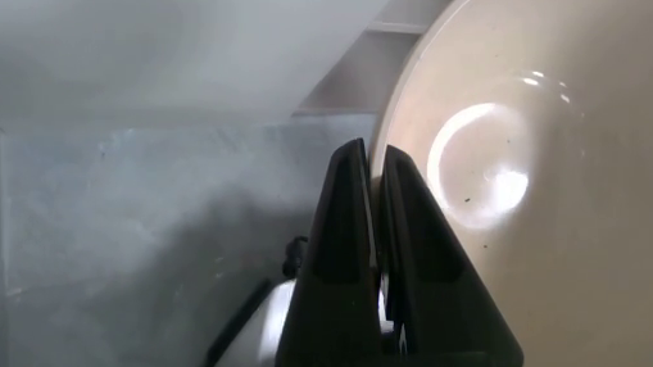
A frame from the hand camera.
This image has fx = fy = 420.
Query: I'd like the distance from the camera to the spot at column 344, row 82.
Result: 77.0 centimeters
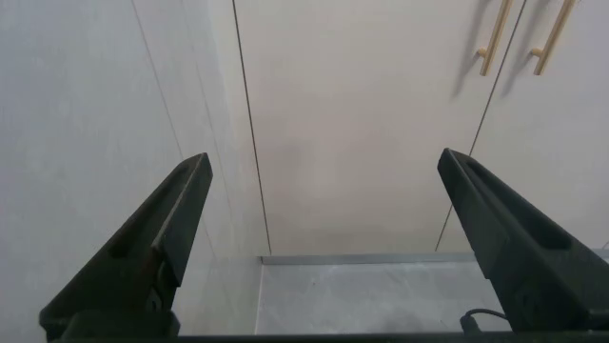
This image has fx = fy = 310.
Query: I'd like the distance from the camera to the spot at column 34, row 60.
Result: 19.5 centimeters
